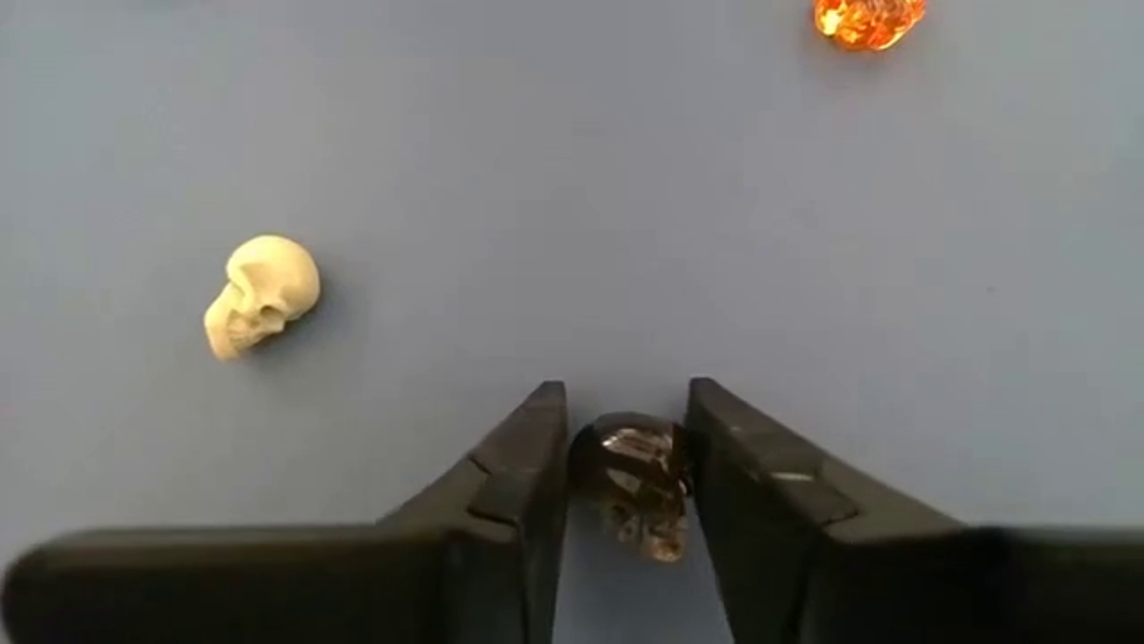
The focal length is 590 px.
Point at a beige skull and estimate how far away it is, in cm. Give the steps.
Position in the image: (263, 294)
Opposite edges: (206, 329), (308, 253)
Apparent size = √((308 − 206)² + (329 − 253)²) = 127 px
True size ≈ 2.2 cm
Distance from the camera = focal length × true size / apparent size = 590 × 2.2 / 127 = 10.2 cm
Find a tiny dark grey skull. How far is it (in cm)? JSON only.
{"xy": [630, 482], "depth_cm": 9.7}
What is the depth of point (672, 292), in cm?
11.7
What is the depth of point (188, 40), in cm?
13.5
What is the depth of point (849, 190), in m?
0.122
